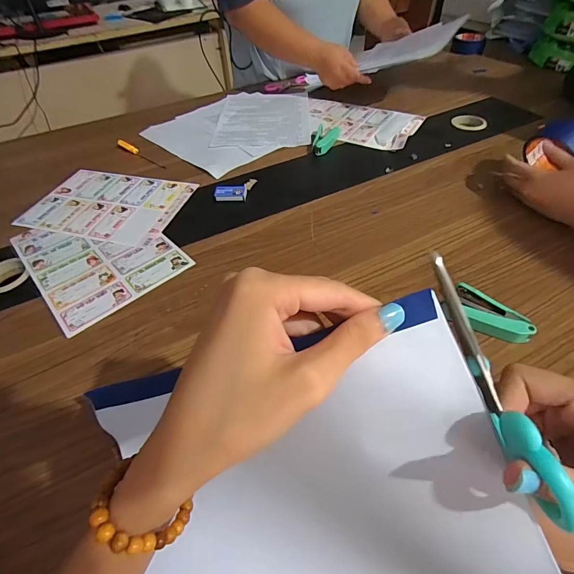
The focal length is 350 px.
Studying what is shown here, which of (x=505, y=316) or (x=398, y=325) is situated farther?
(x=505, y=316)

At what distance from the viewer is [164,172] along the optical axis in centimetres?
66.3

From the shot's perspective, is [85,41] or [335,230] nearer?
[335,230]

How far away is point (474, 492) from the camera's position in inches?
6.65

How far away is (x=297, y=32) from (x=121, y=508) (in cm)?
90.3

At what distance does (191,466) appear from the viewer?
0.414ft

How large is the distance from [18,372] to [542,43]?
4.413 feet

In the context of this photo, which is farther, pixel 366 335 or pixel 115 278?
pixel 115 278

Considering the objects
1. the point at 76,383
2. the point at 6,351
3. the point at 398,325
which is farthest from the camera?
the point at 6,351

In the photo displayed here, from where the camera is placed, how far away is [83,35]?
1441mm

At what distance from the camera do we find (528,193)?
0.503m

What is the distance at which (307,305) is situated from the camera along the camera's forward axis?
0.145m

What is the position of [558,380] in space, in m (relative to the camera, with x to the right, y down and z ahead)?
(0.132, 0.046, 0.169)

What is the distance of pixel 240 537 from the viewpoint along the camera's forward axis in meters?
0.275

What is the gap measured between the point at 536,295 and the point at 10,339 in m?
0.642

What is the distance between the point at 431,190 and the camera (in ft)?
1.903

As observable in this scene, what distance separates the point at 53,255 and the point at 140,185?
0.659 ft

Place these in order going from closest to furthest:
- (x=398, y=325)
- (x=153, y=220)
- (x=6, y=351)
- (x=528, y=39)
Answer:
(x=398, y=325), (x=6, y=351), (x=153, y=220), (x=528, y=39)

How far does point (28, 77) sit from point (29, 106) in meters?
0.122

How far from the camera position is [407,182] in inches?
23.62

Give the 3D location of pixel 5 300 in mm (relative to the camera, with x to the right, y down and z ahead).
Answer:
(-378, 18, 466)

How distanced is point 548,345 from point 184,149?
695 mm

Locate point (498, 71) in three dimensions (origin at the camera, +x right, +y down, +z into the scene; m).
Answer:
(0.561, -0.571, 0.919)
